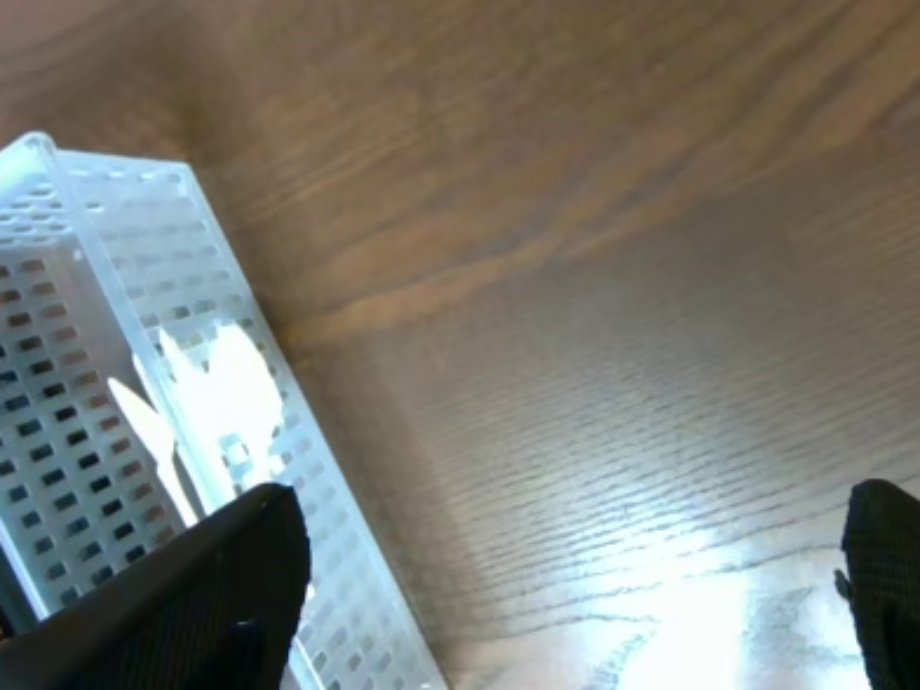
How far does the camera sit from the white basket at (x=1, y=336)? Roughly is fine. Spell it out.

three hundred seventy-five millimetres

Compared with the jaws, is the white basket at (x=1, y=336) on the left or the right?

left

